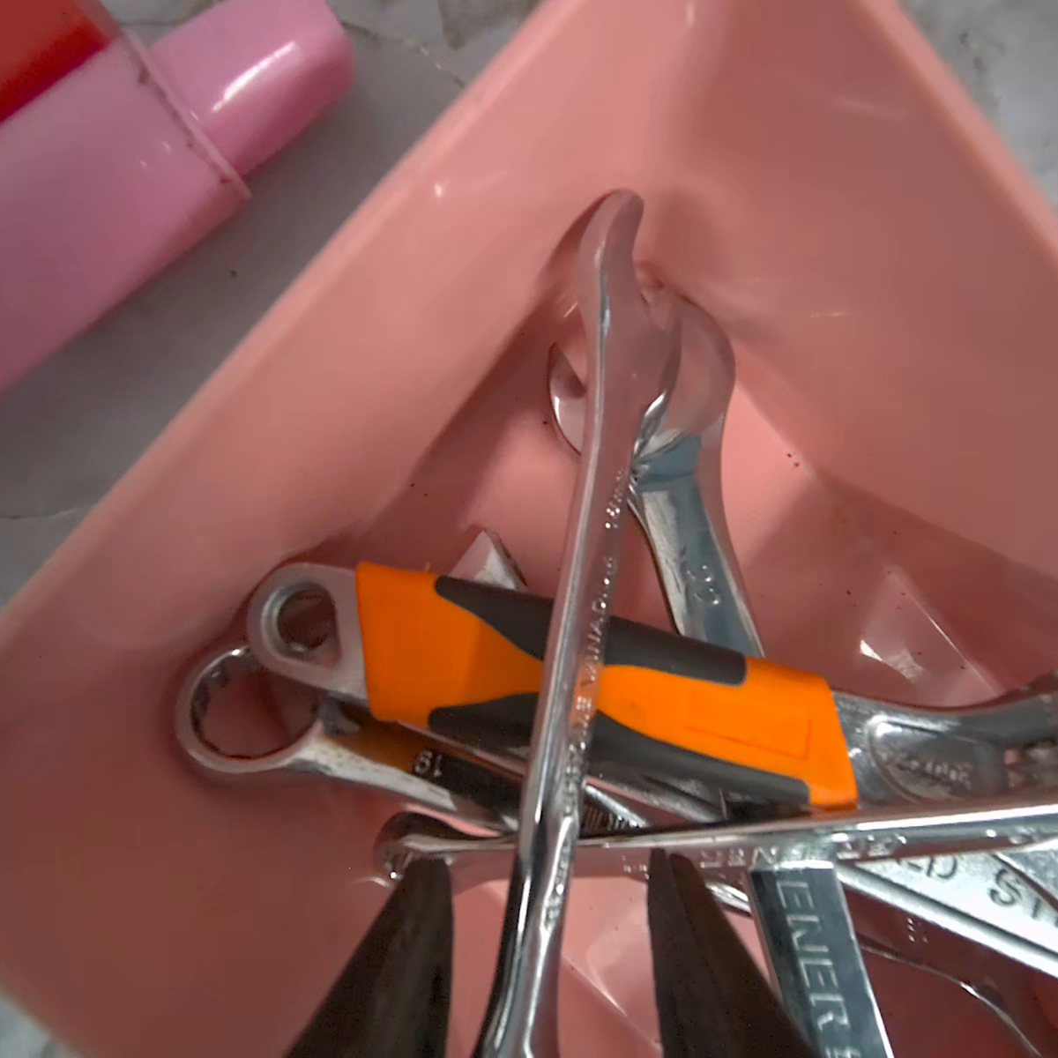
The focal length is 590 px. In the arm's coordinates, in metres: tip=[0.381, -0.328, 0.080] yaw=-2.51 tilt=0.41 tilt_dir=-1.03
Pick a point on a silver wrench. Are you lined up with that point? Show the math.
Silver wrench: at (531, 945)
Spot straight below the gripper: (554, 886)
Gap right in the image ≈ -0.005 m
Gap up in the image ≈ -0.003 m
Image right, in the arm's axes = (cos(yaw), sin(yaw)) = (cos(-2.51), sin(-2.51)) = (-0.807, -0.590)
Image up, in the arm's axes = (-sin(yaw), cos(yaw)) = (0.590, -0.807)
Move = gap right × image right + gap up × image up = -0.005 × (-0.807, -0.590) + (-0.003) × (0.590, -0.807) = (0.002, 0.005) m
Goal = tip + move = (0.381, -0.328) + (0.002, 0.005) = (0.383, -0.323) m
Length of the move = √(0.002² + 0.005²) = 0.005 m
Lined up (within 0.02 m)? 0.005 < 0.02, so yes
